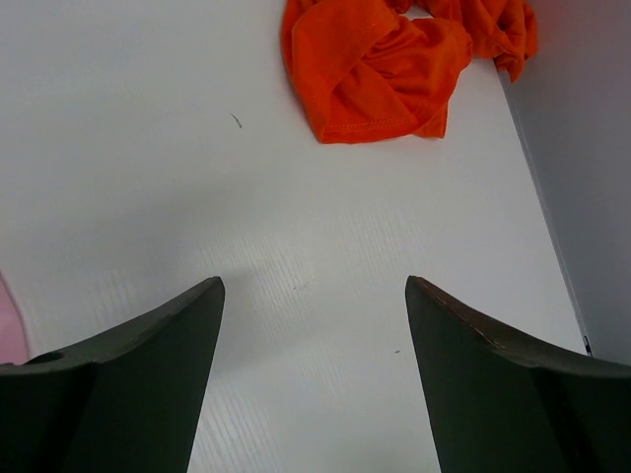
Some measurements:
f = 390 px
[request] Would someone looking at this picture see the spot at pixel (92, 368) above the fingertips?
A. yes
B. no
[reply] B
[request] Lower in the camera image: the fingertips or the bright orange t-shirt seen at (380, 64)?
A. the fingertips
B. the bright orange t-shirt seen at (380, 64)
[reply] A
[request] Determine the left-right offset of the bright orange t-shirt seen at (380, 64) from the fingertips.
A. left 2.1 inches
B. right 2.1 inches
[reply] B
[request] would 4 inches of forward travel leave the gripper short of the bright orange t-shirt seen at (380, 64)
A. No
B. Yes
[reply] B
